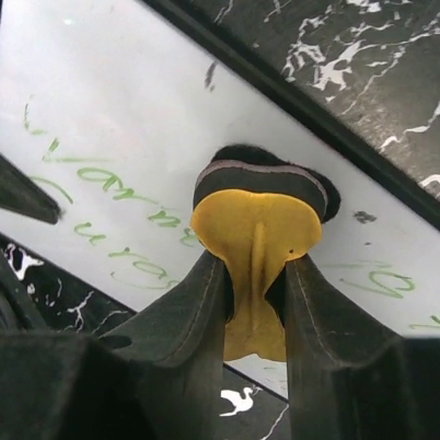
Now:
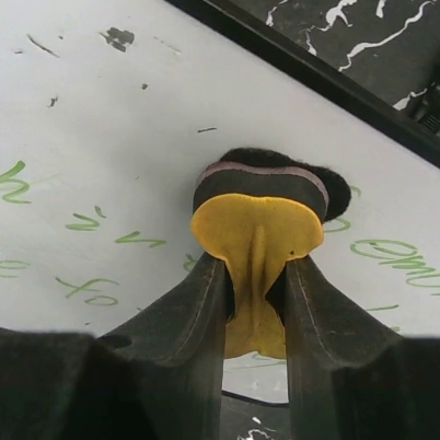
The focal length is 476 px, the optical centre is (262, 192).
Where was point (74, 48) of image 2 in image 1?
hidden
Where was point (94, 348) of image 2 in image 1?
on the gripper
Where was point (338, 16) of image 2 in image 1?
out of view
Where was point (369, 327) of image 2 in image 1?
on the gripper
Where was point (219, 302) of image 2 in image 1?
on the gripper
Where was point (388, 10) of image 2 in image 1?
out of view
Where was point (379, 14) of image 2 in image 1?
out of view
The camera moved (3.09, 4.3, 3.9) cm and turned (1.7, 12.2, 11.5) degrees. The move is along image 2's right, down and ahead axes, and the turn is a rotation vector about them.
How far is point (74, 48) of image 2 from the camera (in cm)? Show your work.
Match in image 1: hidden, so can't triangulate
Estimated depth: about 11.0 cm
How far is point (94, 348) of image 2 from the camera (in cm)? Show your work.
Match in image 1: it moves with the camera, so can't triangulate
Estimated depth: about 3.4 cm
